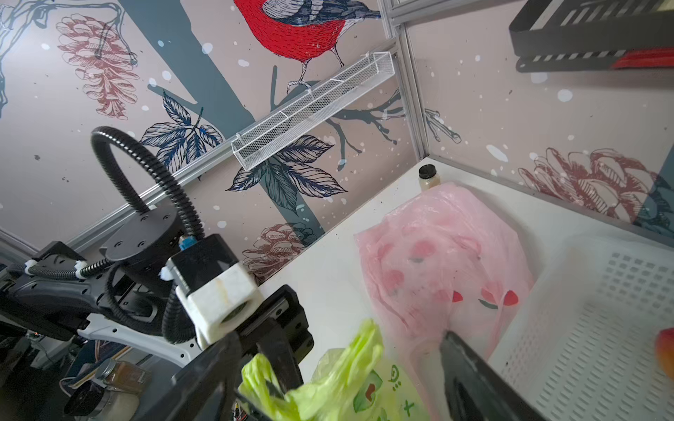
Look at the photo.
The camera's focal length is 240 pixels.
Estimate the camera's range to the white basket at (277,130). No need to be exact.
0.61 metres.
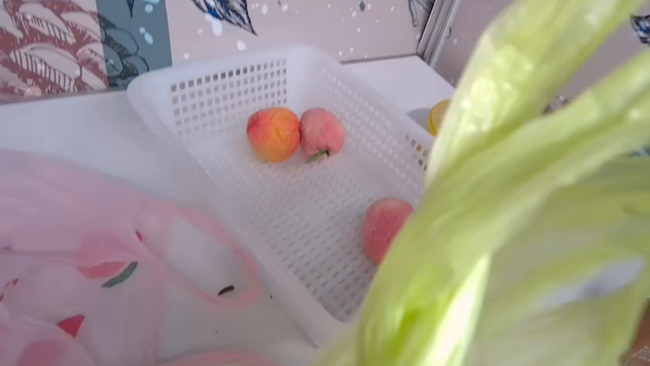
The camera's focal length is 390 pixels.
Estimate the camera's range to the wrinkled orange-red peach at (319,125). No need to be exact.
0.51 metres.
